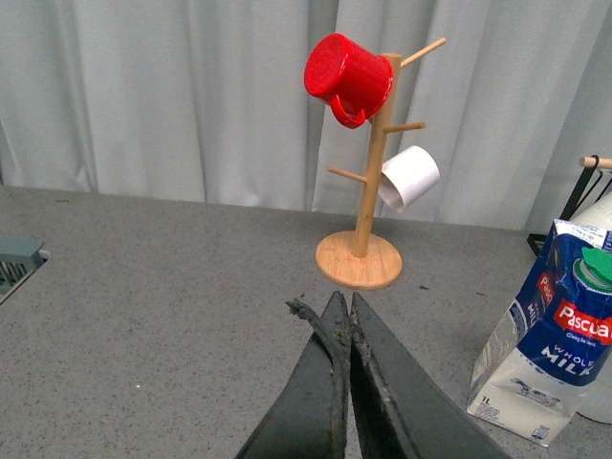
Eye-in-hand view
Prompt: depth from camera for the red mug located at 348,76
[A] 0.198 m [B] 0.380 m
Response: [B]

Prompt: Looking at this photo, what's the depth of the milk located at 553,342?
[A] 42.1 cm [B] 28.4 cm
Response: [B]

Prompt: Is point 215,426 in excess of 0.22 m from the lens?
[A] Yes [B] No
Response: [A]

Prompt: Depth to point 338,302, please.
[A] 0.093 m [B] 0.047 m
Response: [A]

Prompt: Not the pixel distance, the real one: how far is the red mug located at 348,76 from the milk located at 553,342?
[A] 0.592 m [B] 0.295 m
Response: [B]

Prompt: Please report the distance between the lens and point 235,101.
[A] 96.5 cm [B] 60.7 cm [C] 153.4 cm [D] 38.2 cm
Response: [B]

